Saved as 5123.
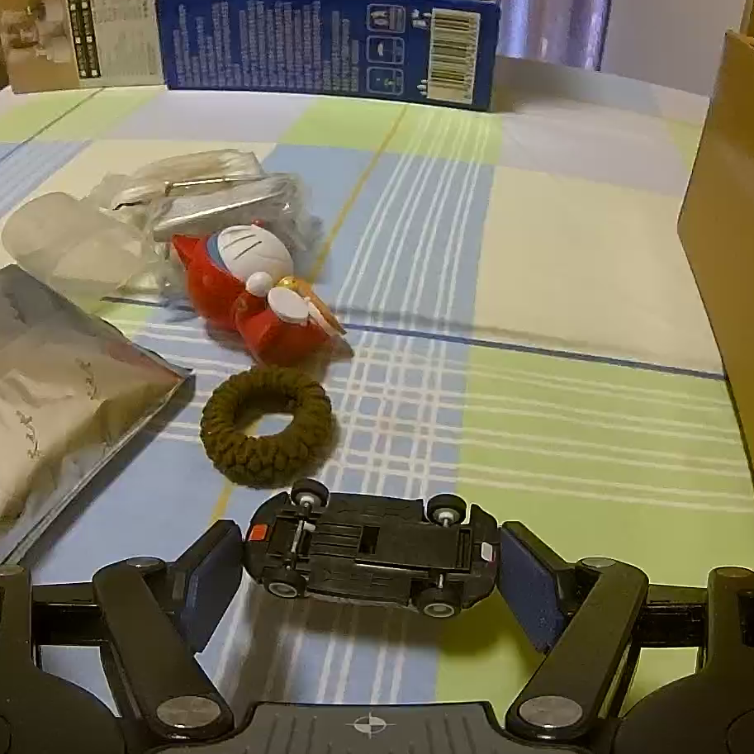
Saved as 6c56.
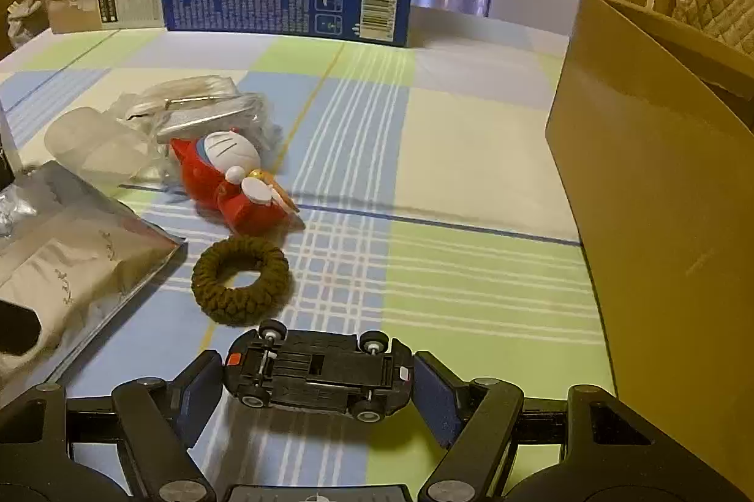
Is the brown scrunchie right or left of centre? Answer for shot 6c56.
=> left
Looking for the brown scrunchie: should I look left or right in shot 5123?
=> left
